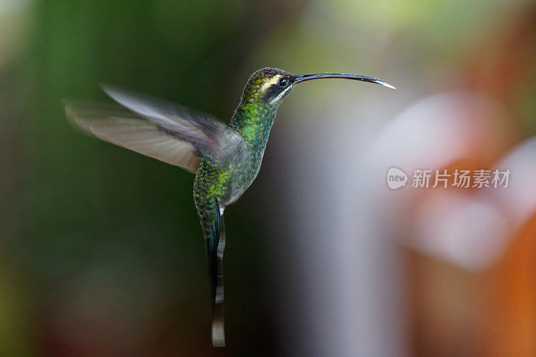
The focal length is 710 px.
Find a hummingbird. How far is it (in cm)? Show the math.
Location: (202, 148)
Edge pixels: (68, 102), (255, 175)
Size in pixels = √((255 - 68)² + (175 - 102)²) = 201 px
Physical size ≈ 6.9 cm
Depth = focal length · physical size / size in pixels = 710 · 6.9 / 201 = 24.4 cm
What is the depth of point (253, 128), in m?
0.24
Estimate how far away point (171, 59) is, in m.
0.35
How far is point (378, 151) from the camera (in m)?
0.35
